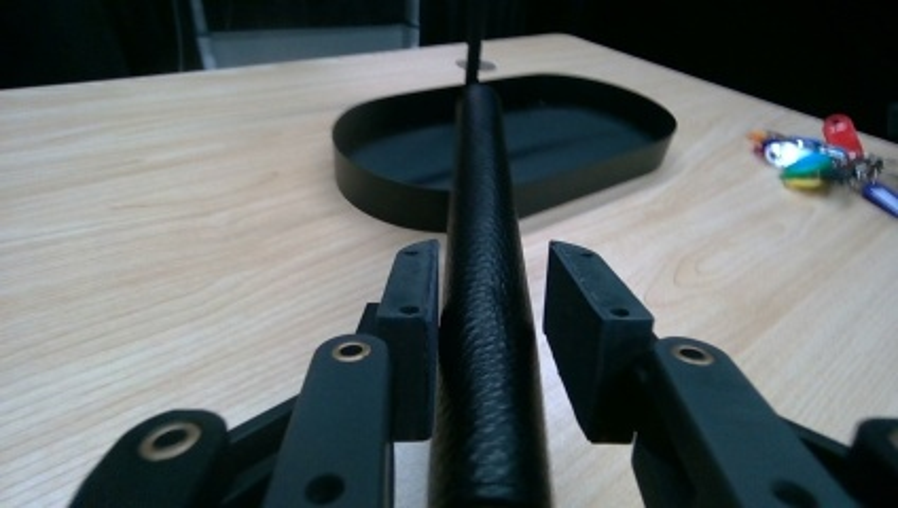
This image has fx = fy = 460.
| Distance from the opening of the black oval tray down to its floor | 0.028 meters |
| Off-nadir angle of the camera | 52 degrees |
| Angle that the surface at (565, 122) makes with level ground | 2 degrees |
